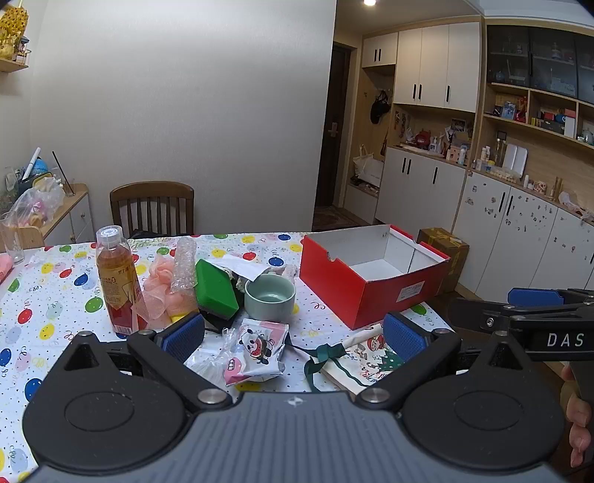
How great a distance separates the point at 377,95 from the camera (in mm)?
2912

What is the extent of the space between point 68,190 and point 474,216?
2.561 m

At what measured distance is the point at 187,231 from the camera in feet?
4.284

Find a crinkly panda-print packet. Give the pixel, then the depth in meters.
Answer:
(257, 351), 0.393 meters

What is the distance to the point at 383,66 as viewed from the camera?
2.415 metres

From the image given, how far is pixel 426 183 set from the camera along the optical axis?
2.194 metres

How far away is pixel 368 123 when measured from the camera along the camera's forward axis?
304.5 centimetres

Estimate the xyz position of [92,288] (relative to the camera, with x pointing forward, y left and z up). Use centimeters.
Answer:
(49.4, 44.6, -8.8)

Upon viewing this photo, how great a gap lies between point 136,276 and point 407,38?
294.1 centimetres

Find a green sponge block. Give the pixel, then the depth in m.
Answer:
(215, 288), 0.454 m

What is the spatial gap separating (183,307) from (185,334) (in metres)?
0.374

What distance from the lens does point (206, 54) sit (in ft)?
3.469

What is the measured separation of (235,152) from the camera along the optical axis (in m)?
1.342

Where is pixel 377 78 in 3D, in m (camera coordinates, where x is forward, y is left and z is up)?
(2.806, -0.998, 2.040)

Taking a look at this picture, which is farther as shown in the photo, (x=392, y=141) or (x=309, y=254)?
(x=392, y=141)

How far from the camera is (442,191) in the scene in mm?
2032

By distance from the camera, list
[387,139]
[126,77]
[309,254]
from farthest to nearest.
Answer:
[387,139] → [126,77] → [309,254]

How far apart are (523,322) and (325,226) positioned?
9.485 feet

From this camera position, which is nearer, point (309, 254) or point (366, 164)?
point (309, 254)
